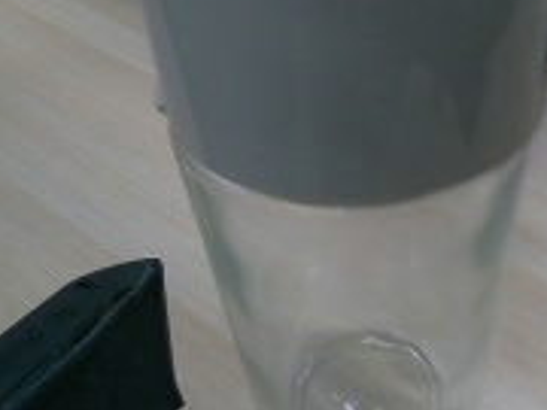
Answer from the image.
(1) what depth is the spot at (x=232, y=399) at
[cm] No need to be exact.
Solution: approx. 20 centimeters
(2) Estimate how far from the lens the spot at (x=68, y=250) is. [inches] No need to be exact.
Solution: approx. 10 inches
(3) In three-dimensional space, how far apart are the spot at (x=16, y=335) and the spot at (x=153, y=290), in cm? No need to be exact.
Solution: approx. 2 centimeters
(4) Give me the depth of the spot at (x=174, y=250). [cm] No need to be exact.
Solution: approx. 25 centimeters
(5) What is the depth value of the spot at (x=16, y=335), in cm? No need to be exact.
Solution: approx. 8 centimeters
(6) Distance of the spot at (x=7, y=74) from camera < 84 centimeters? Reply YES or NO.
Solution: YES
